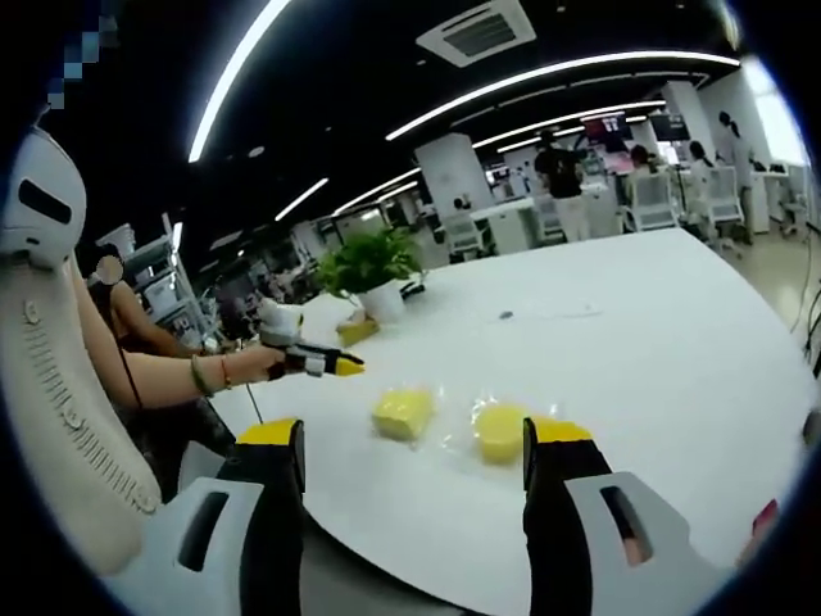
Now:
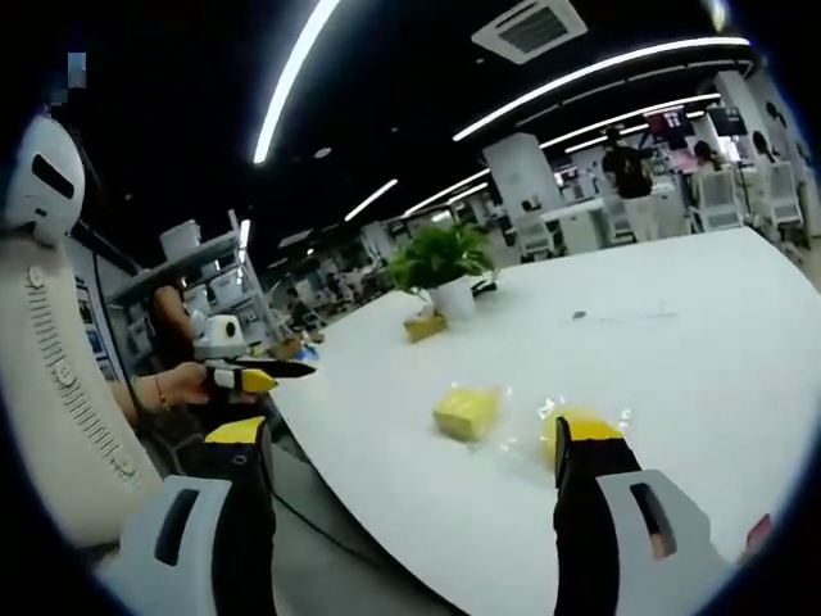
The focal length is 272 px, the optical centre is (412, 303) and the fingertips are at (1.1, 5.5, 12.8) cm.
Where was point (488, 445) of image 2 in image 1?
[425, 444]
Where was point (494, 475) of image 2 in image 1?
[436, 472]
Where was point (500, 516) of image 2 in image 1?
[447, 509]
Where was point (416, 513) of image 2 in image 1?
[368, 512]
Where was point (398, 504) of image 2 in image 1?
[350, 505]
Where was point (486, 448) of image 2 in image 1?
[424, 446]
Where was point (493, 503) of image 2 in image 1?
[438, 497]
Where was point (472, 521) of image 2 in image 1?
[422, 515]
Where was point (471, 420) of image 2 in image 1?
[407, 421]
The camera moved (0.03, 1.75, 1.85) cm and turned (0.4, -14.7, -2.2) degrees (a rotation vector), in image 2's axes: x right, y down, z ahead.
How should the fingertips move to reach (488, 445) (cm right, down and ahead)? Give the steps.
Same point in image 1: (425, 444)
Lens distortion: too large to triangulate
Depth ≈ 33.2 cm
Right of the camera ≈ 10.6 cm
Down from the camera ≈ 20.0 cm
From the fingertips = (right, down, depth) − fingertips = (10.6, 20.0, 33.2) − (1.1, 5.5, 12.8) = (9.5, 14.5, 20.4) cm
Is that point where the fingertips would close? no
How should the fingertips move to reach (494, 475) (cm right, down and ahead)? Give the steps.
Same point in image 1: (436, 472)
Lens distortion: too large to triangulate
Depth ≈ 27.6 cm
Right of the camera ≈ 10.1 cm
Down from the camera ≈ 21.3 cm
From the fingertips = (right, down, depth) − fingertips = (10.1, 21.3, 27.6) − (1.1, 5.5, 12.8) = (9.0, 15.8, 14.8) cm
Is that point where the fingertips would close? no
